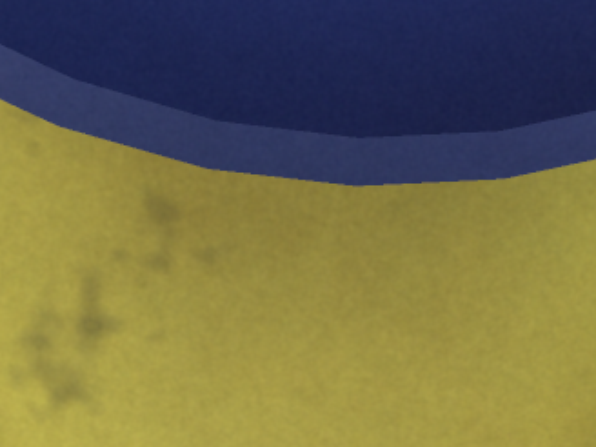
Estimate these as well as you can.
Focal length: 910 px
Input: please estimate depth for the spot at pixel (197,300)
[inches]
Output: 4
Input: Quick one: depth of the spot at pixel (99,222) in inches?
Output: 4
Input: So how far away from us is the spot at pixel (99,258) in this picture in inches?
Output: 4
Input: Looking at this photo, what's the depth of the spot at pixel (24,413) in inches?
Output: 4
